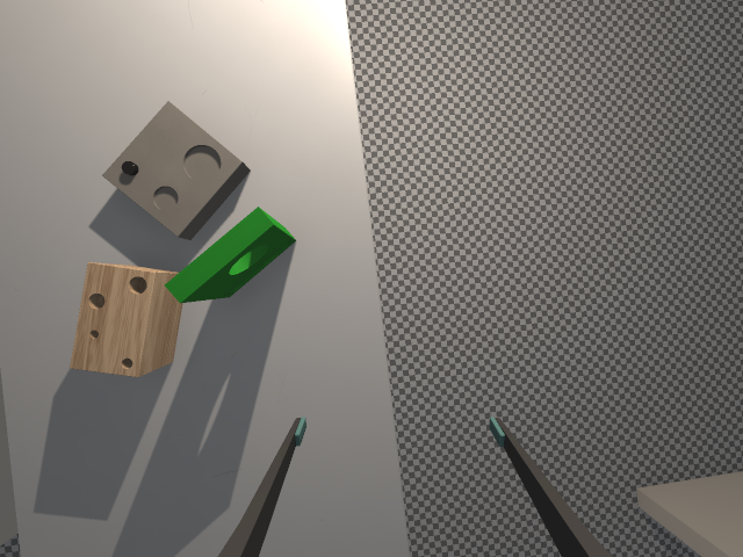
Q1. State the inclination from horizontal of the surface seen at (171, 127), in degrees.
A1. 0

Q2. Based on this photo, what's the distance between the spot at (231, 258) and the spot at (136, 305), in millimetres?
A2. 142

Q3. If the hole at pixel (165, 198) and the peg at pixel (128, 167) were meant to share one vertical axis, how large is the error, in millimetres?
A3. 54

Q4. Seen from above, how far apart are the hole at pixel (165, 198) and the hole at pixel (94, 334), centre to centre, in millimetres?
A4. 171

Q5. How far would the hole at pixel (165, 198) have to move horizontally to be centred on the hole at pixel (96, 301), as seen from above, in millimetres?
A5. 135

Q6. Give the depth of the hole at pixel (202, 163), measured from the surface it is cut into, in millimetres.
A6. 5

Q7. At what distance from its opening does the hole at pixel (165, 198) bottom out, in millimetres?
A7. 4

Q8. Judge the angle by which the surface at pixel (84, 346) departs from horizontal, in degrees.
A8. 0

